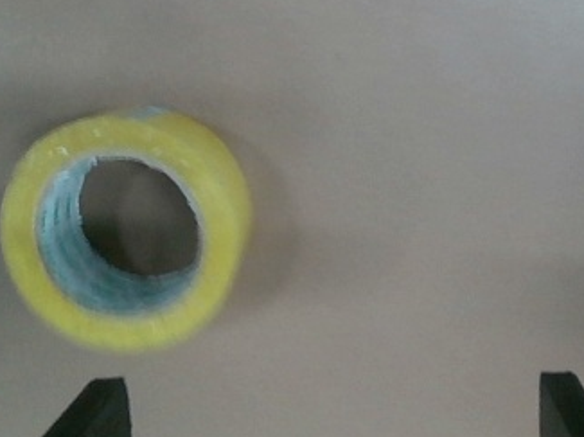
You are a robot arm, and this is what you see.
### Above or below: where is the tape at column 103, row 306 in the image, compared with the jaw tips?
above

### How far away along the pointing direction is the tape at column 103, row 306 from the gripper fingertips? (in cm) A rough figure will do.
16

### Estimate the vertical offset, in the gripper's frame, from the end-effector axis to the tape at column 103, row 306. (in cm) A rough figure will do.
4 down

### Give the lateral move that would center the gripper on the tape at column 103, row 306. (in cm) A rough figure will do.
12 to the left

